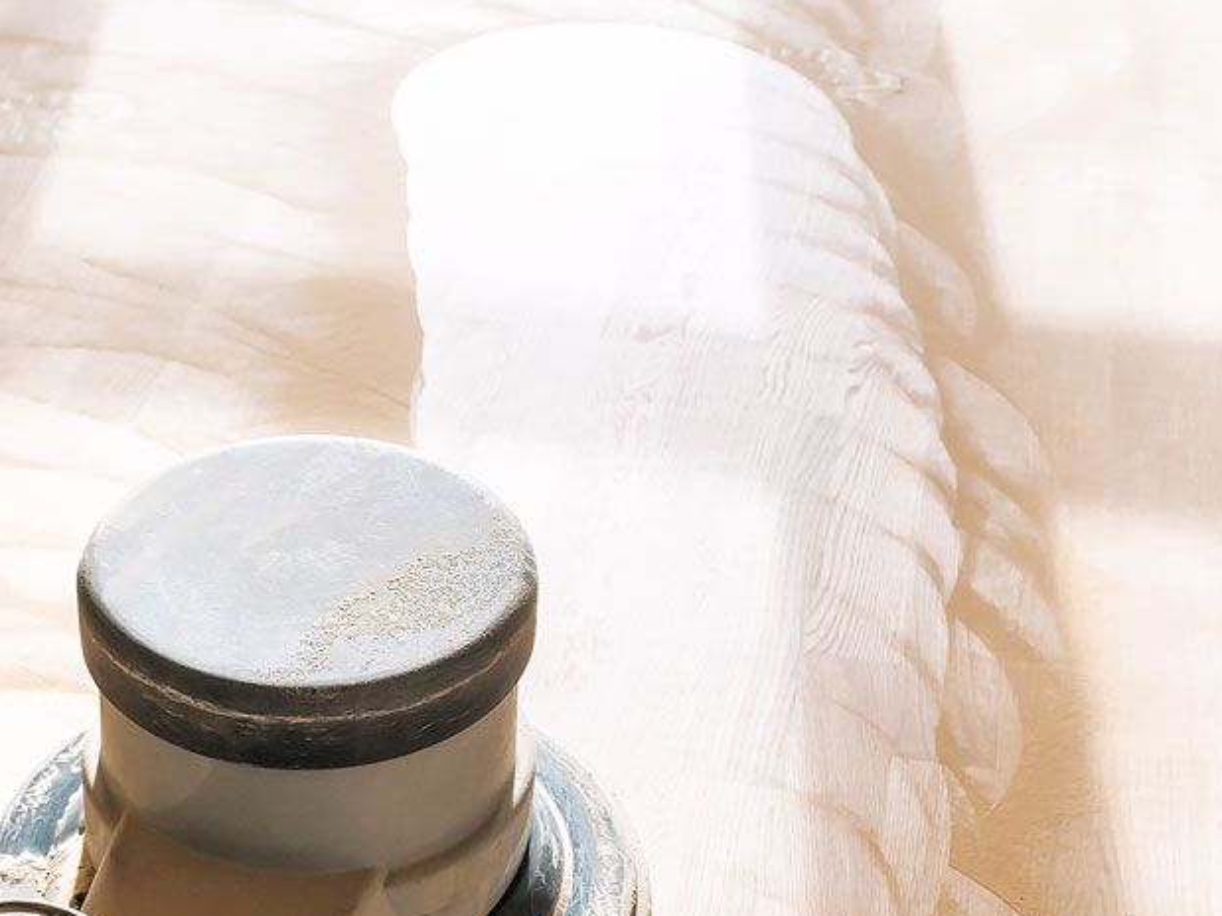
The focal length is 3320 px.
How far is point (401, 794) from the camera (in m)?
2.002
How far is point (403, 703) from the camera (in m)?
1.948
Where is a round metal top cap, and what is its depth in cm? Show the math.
Pixel: (306, 605)
Edges: (81, 609), (532, 597)
Apparent size = √((532 − 81)² + (609 − 597)²) = 451 px
Physical size ≈ 27.0 cm
Depth = focal length × physical size ÷ apparent size = 3320 × 27.0 ÷ 451 = 198.8 cm
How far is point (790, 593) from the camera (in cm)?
267.7
